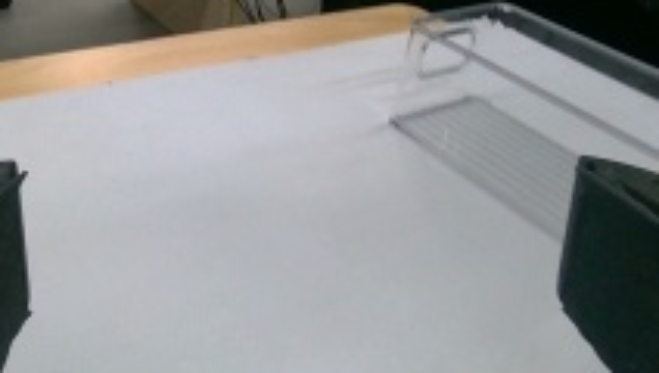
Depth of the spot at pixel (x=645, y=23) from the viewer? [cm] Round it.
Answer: About 122 centimetres.
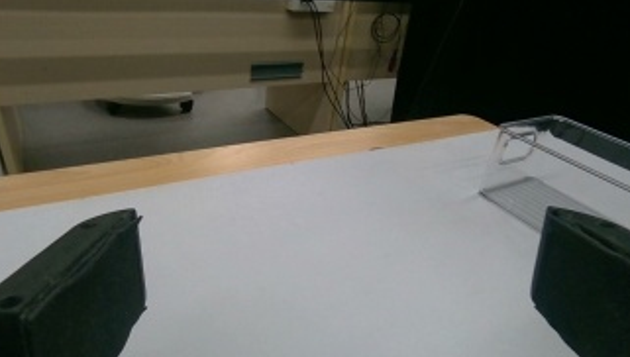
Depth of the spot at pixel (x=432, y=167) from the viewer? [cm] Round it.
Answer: About 48 centimetres.
